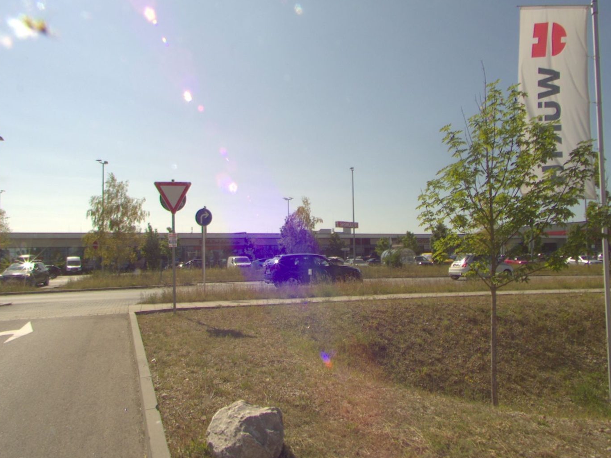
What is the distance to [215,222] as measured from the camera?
14.8 metres

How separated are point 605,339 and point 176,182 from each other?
11083 mm

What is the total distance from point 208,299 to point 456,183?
8310mm

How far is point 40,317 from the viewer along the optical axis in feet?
30.0

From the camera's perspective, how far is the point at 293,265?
19506 millimetres

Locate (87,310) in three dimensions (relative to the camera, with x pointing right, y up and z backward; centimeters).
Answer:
(-570, -205, -1097)

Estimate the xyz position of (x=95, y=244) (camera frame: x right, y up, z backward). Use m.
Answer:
(-15.50, -1.12, -31.05)

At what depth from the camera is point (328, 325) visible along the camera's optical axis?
9538 millimetres

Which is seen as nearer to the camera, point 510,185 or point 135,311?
point 510,185

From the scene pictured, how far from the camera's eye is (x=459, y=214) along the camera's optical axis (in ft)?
26.3

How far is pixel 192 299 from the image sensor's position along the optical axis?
1326 cm

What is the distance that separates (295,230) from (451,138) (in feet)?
98.0

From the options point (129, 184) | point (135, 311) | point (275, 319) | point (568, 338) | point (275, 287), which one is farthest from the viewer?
point (129, 184)

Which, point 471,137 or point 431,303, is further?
point 431,303

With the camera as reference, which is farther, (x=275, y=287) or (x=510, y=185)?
(x=275, y=287)

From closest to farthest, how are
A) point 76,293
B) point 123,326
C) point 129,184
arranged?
point 123,326
point 76,293
point 129,184

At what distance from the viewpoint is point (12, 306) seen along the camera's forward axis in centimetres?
1318

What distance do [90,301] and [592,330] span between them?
598 inches

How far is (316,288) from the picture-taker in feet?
54.1

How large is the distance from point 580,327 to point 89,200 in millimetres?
33530

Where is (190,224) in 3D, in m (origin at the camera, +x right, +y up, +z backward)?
(-4.00, 0.16, -14.89)

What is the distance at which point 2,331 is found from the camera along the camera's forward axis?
24.8 ft

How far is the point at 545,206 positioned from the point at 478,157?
4.13ft
